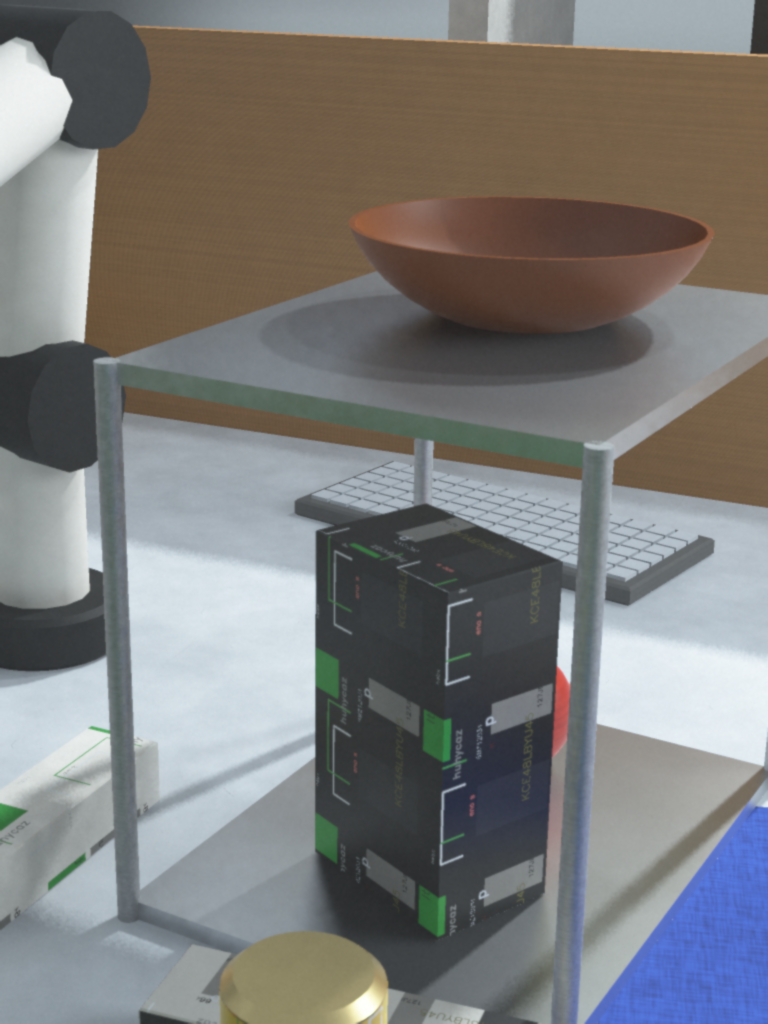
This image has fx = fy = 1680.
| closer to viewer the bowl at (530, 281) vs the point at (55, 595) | the bowl at (530, 281) |
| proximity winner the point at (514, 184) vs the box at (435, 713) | the box at (435, 713) |
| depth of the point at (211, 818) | 88.4 cm |
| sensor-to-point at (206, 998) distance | 67.6 cm |
